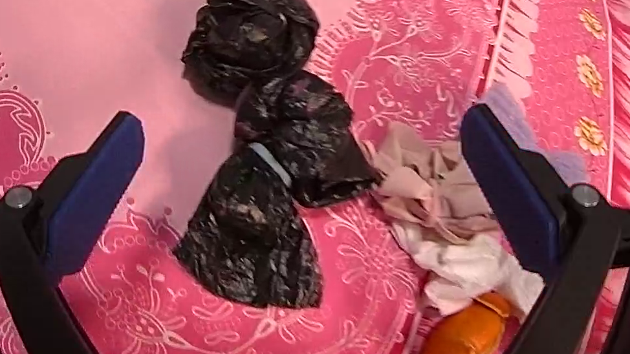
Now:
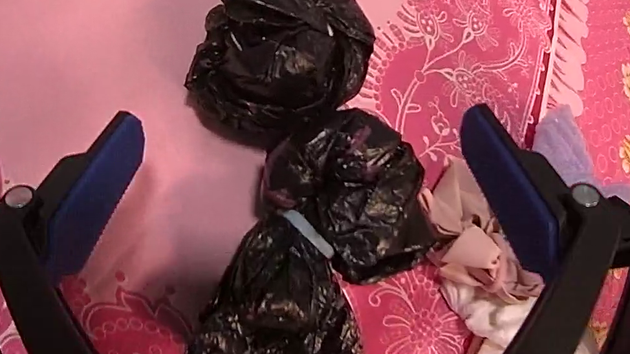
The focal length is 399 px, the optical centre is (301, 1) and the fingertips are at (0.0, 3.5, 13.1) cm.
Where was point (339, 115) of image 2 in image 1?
[288, 72]
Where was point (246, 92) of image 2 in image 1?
[221, 56]
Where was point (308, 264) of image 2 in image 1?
[267, 179]
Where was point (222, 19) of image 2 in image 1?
[206, 10]
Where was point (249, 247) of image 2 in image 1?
[224, 164]
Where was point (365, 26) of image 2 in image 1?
[310, 14]
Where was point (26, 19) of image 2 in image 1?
[63, 19]
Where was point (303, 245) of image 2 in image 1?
[264, 167]
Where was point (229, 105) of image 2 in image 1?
[211, 68]
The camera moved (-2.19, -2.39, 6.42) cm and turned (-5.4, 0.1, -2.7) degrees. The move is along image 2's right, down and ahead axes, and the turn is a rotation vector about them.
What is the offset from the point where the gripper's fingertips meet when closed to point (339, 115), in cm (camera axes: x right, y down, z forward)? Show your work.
Same point in image 1: (288, 72)
Lens distortion: small
Without the rotation = (288, 72) rotated by (5.4, -0.1, 2.7) degrees = (285, 33)
Disparity in y = 33 - 115 = -82 px
Pixels from centre = 33 - 1 = 32 px
Depth = (focal length * move down - pixels from centre * move ahead) / disparity = (399 * (-2.39) - 32 * 6.42) / (-82) = (-953.61 - 205.44) / (-82) = -1159.05 / (-82) = 14.1 cm
Right of the camera = (x - centre x) * depth / focal length = (339 - 301) * 14.1 / 399 = 1.3 cm
Down from the camera = (y - centre y) * depth / focal length = (115 - 1) * 14.1 / 399 = 4.0 cm
Offset = (right, down, depth) - fingertips = (1.3, 4.0, 14.1) - (0.0, 3.5, 13.1) = (1.3, 0.5, 1.0) cm
Would the fingertips close on that exact spot? maybe
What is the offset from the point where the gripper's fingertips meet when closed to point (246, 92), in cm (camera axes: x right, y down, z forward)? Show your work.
Same point in image 1: (221, 56)
Lens distortion: small
Without the rotation = (221, 56) rotated by (5.4, -0.1, 2.7) degrees = (219, 14)
Disparity in y = 14 - 92 = -78 px
Pixels from centre = 14 - 1 = 13 px
Depth = (focal length * move down - pixels from centre * move ahead) / disparity = (399 * (-2.39) - 13 * 6.42) / (-78) = (-953.61 - 83.46) / (-78) = -1037.07 / (-78) = 13.3 cm
Right of the camera = (x - centre x) * depth / focal length = (246 - 301) * 13.3 / 399 = -1.8 cm
Down from the camera = (y - centre y) * depth / focal length = (92 - 1) * 13.3 / 399 = 3.0 cm
Offset = (right, down, depth) - fingertips = (-1.8, 3.0, 13.3) - (0.0, 3.5, 13.1) = (-1.8, -0.5, 0.2) cm
Would the fingertips close on that exact spot? yes
